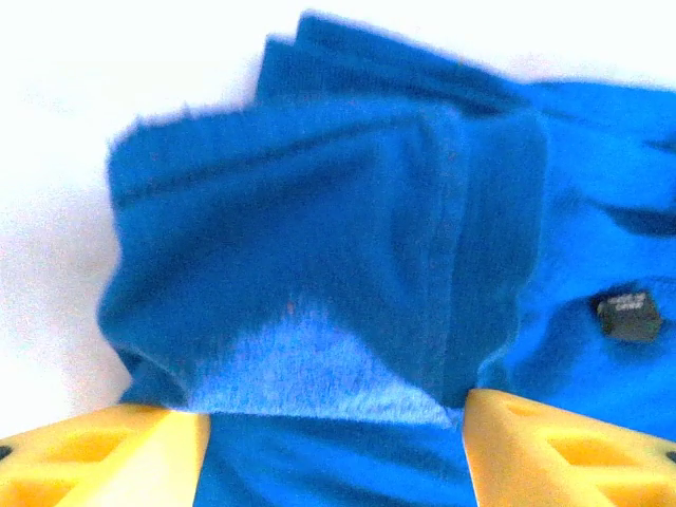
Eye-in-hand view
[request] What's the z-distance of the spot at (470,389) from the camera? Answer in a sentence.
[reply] The camera sees the spot at (470,389) at a depth of 3.6 in.
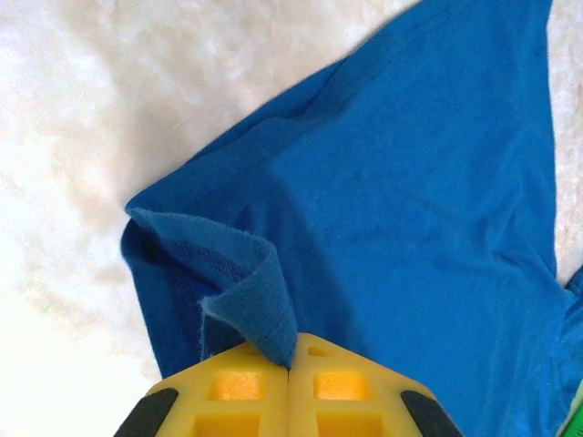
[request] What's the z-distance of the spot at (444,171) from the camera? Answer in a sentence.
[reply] The camera sees the spot at (444,171) at a depth of 10.7 in.
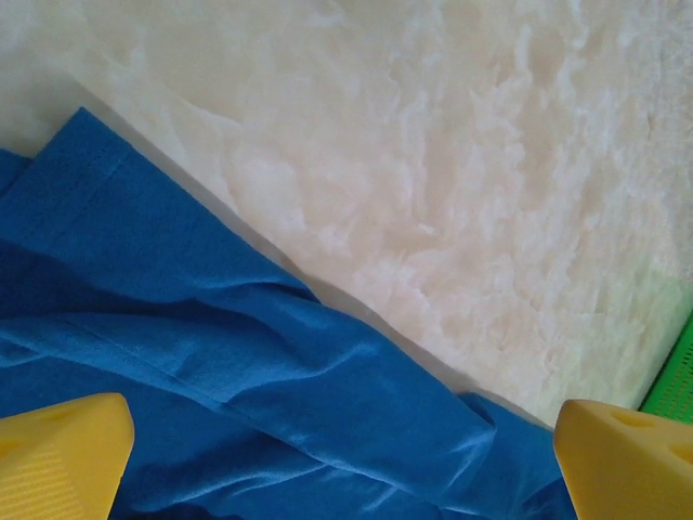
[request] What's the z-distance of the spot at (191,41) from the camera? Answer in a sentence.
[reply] The camera sees the spot at (191,41) at a depth of 5.8 in.
